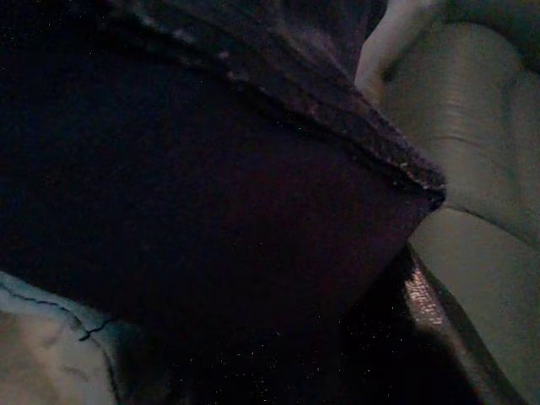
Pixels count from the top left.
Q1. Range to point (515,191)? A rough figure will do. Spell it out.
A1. twenty-four inches

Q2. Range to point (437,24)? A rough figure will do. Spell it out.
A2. thirty-five inches

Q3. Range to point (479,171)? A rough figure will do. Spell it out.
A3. twenty-three inches

